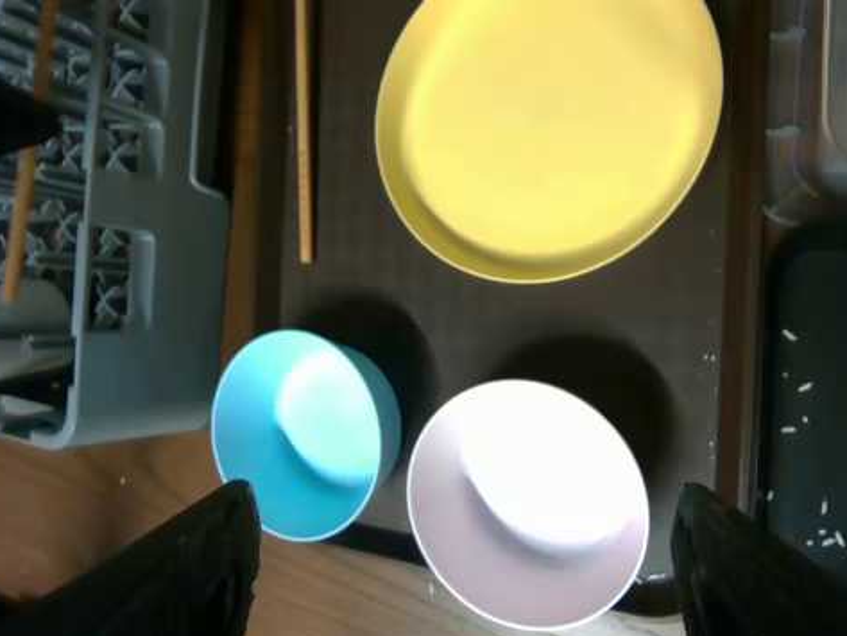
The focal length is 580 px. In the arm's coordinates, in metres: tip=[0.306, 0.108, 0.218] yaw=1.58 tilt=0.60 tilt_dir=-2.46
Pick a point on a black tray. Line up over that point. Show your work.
Black tray: at (613, 332)
Where the gripper would land: (629, 398)
Error right in the image ≈ -0.008 m
Error up in the image ≈ 0.034 m
Image right, in the arm's axes = (cos(yaw), sin(yaw)) = (cos(1.58), sin(1.58)) = (-0.009, 1.000)
Image up, in the arm's axes = (-sin(yaw), cos(yaw)) = (-1.000, -0.009)
Move = error right × image right + error up × image up = -0.008 × (-0.009, 1.000) + 0.034 × (-1.000, -0.009) = (-0.034, -0.008) m
New position = tip + move = (0.306, 0.108) + (-0.034, -0.008) = (0.272, 0.100) m
Distance to move = √((-0.034)² + (-0.008)²) = 0.035 m
Lined up before moving (within 0.02 m)? 0.035 ≥ 0.02, so no
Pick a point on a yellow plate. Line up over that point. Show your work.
Yellow plate: at (548, 106)
Where the gripper would land: (629, 398)
Error right in the image ≈ -0.042 m
Error up in the image ≈ 0.158 m
Image right, in the arm's axes = (cos(yaw), sin(yaw)) = (cos(1.58), sin(1.58)) = (-0.009, 1.000)
Image up, in the arm's axes = (-sin(yaw), cos(yaw)) = (-1.000, -0.009)
Move = error right × image right + error up × image up = -0.042 × (-0.009, 1.000) + 0.158 × (-1.000, -0.009) = (-0.158, -0.043) m
New position = tip + move = (0.306, 0.108) + (-0.158, -0.043) = (0.148, 0.065) m
Distance to move = √((-0.158)² + (-0.043)²) = 0.164 m
Lined up before moving (within 0.02 m)? 0.164 ≥ 0.02, so no
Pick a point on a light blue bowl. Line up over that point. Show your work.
Light blue bowl: at (307, 412)
Where the gripper would land: (629, 398)
Error right in the image ≈ -0.204 m
Error up in the image ≈ -0.018 m
Image right, in the arm's axes = (cos(yaw), sin(yaw)) = (cos(1.58), sin(1.58)) = (-0.009, 1.000)
Image up, in the arm's axes = (-sin(yaw), cos(yaw)) = (-1.000, -0.009)
Move = error right × image right + error up × image up = -0.204 × (-0.009, 1.000) + (-0.018) × (-1.000, -0.009) = (0.020, -0.204) m
New position = tip + move = (0.306, 0.108) + (0.020, -0.204) = (0.326, -0.096) m
Distance to move = √(0.020² + (-0.204)²) = 0.205 m
Lined up before moving (within 0.02 m)? 0.205 ≥ 0.02, so no
